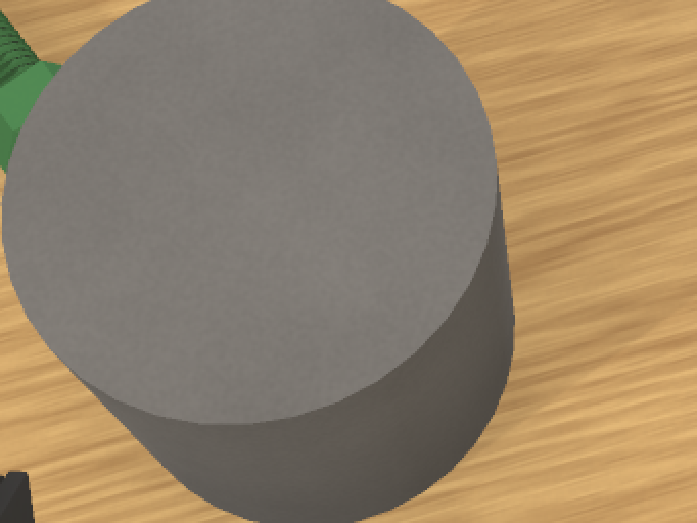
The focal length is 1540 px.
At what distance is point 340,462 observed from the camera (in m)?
0.182

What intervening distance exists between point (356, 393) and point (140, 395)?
23 millimetres

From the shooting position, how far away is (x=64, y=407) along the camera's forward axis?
0.220 meters

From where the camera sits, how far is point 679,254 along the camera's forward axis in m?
0.216

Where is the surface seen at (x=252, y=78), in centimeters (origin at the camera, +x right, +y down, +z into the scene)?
(-1.1, -2.1, 17.9)

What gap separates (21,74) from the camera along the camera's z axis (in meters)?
0.224

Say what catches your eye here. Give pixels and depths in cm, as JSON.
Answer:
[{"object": "cylinder", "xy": [270, 244], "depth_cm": 17.1}]

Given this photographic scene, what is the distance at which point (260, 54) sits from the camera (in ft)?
0.592

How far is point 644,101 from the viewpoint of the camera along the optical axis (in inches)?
8.89

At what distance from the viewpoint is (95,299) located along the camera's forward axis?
0.171m

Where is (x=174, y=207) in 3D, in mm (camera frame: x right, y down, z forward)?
(-19, -6, 174)

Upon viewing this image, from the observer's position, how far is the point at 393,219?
6.69 inches
